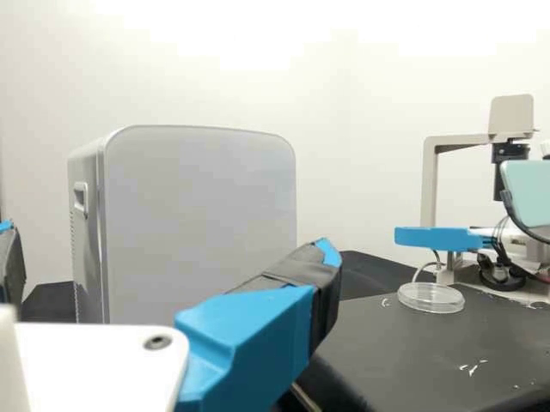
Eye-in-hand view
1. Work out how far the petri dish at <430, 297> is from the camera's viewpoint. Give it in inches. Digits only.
23.1
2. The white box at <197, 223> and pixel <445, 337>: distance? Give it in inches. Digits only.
13.0
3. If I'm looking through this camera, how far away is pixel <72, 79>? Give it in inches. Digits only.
45.8
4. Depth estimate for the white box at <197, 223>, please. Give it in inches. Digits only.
19.1
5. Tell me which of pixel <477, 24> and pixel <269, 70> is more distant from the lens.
pixel <269, 70>
